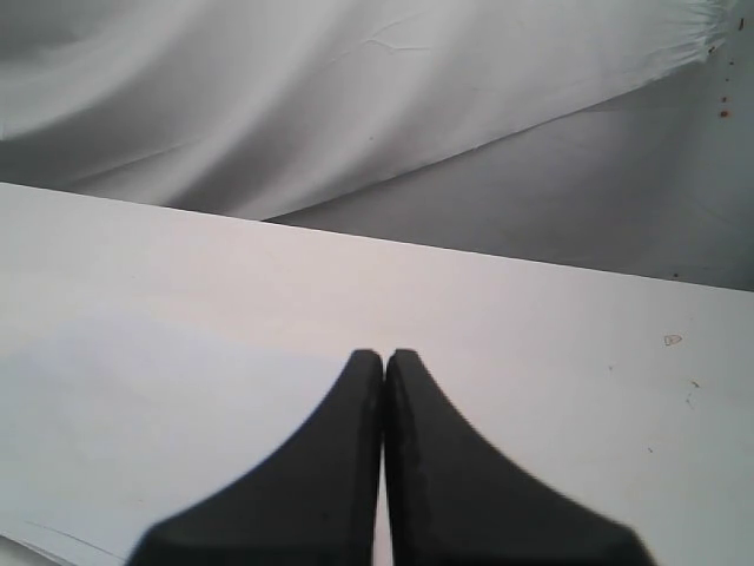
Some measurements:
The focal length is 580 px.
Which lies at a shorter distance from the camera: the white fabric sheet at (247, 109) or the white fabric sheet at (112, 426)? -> white fabric sheet at (112, 426)
